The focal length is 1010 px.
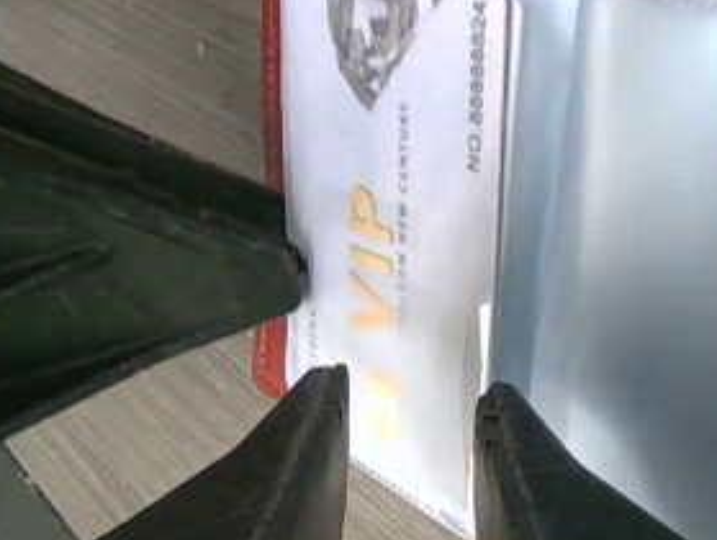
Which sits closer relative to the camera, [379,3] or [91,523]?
[379,3]

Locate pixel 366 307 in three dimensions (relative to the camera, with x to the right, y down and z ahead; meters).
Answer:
(0.001, 0.007, 0.177)

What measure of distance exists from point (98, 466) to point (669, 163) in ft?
0.737

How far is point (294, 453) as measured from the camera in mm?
108

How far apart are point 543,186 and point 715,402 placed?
0.040 meters

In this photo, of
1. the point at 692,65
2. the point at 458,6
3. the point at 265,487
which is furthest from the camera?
the point at 458,6

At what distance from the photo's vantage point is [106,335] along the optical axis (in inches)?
7.16

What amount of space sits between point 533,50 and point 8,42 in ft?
0.706

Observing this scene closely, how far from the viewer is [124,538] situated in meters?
0.087

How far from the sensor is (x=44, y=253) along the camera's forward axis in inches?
6.79

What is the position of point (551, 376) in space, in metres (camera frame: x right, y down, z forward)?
(0.030, 0.017, 0.156)

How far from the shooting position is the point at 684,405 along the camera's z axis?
5.37 inches

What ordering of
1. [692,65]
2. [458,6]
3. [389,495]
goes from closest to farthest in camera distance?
1. [692,65]
2. [458,6]
3. [389,495]

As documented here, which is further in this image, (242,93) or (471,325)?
(242,93)

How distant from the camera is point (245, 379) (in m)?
0.238

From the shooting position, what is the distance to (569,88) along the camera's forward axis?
14.3 centimetres

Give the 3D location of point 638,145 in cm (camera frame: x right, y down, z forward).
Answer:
(3.8, -1.7, 13.6)

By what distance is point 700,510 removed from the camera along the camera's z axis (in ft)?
0.450

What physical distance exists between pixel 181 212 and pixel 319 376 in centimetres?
4.9

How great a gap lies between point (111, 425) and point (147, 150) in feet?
0.431

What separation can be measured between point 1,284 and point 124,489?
0.141 metres

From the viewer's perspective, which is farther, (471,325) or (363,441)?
(363,441)

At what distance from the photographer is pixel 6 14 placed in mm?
309
